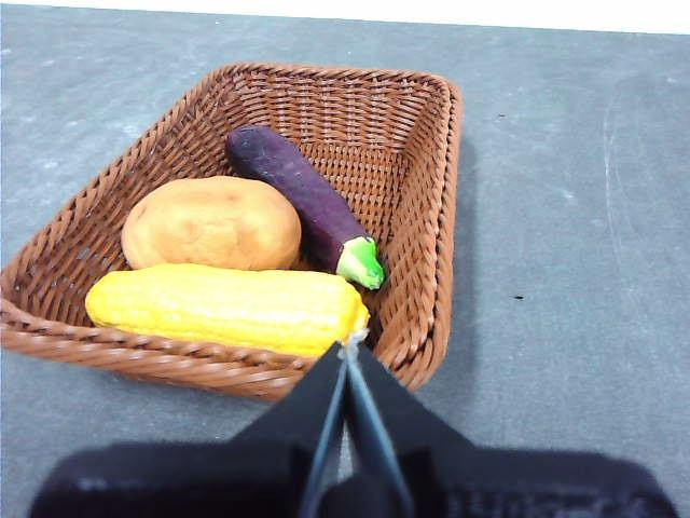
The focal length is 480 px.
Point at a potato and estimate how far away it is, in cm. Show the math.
Location: (211, 221)
Endpoints: (124, 222), (300, 222)
Size in pixels = 300 − 124 = 176 px
Actual size ≈ 8.8 cm
Distance from the camera = focal length × actual size ÷ size in pixels = 480 × 8.8 ÷ 176 = 24.0 cm
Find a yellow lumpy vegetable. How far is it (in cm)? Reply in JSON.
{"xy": [230, 307], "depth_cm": 21.4}
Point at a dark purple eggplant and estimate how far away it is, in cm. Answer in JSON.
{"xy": [303, 200], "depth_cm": 28.1}
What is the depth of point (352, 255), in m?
0.251
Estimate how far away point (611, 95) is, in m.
0.492
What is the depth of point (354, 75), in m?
0.376
